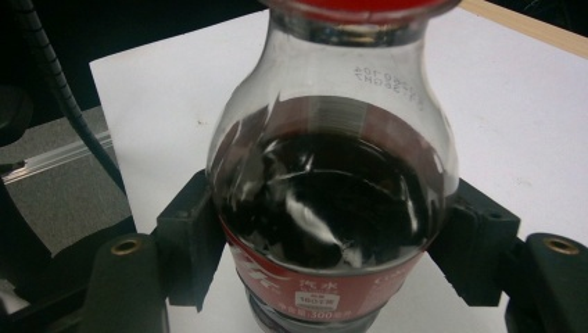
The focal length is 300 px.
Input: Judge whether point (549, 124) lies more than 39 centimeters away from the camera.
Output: No.
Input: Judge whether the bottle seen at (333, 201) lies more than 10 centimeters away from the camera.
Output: No.
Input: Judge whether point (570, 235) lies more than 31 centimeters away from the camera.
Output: No.
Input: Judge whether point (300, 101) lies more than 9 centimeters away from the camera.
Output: No.
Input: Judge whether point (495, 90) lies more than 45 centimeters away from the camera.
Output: No.
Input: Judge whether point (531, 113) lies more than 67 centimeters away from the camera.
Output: No.
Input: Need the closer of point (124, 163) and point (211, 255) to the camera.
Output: The nearer one is point (211, 255).
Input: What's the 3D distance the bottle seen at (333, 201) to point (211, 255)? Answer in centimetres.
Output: Roughly 4.1 centimeters.
